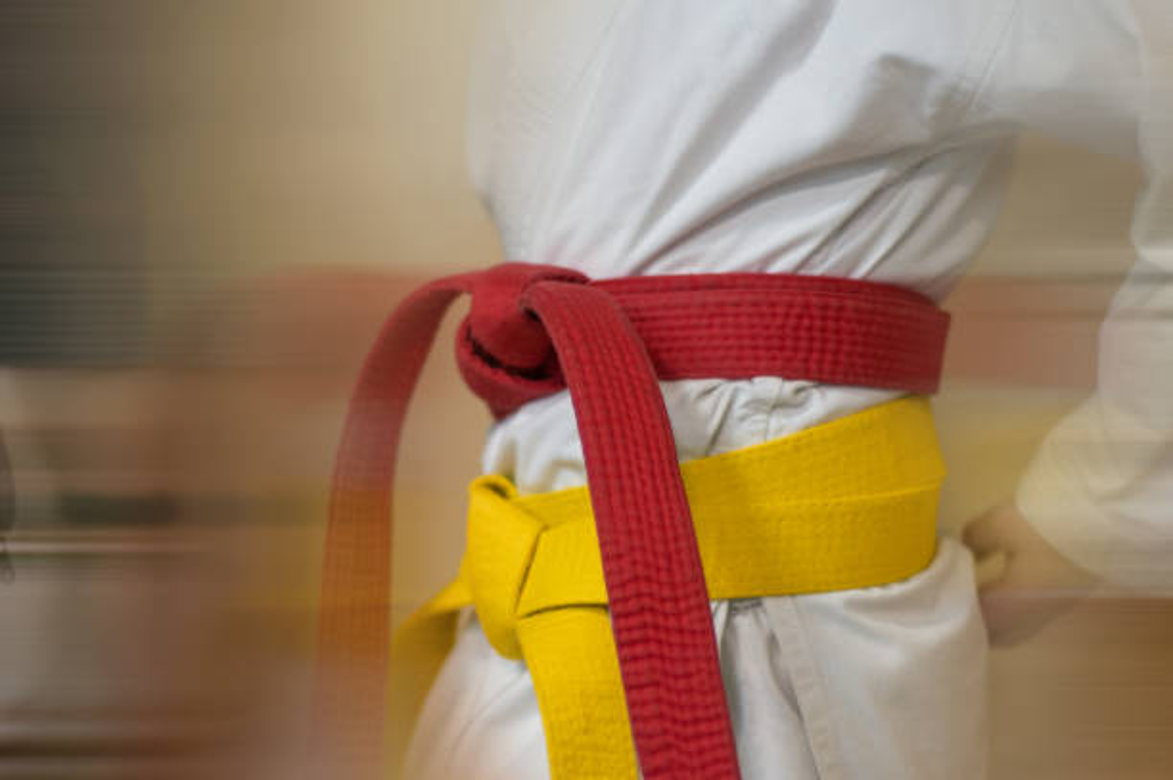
Q1. Checking: how far is the yellow belt knot at <499, 558> from my camera right now?
Options: 63 centimeters | 149 centimeters | 96 centimeters | 41 centimeters
A1. 41 centimeters

Q2. Next: overall length of the yellow belt knot at <499, 558>.
Options: 11 centimeters | 16 centimeters | 5 centimeters | 7 centimeters
A2. 7 centimeters

